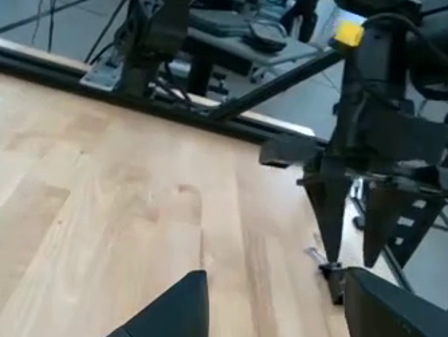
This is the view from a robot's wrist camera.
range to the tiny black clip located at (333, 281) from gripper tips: 35.4 centimeters.
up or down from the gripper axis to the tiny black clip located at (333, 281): Down.
